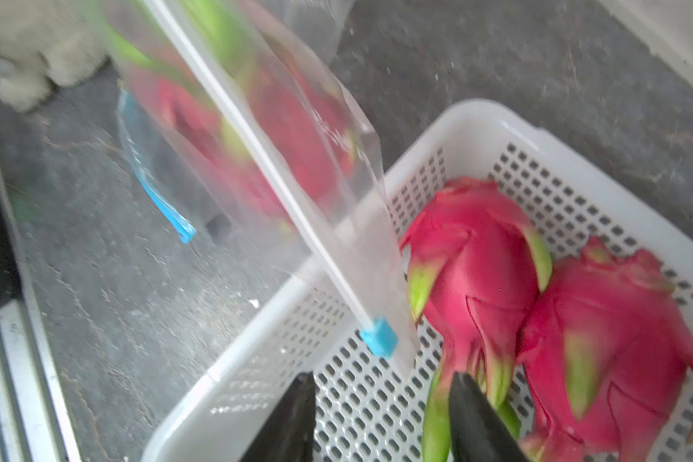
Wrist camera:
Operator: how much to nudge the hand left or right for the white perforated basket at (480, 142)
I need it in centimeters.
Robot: 7.4 centimeters right
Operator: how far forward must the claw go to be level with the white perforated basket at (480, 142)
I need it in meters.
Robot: about 0.204 meters
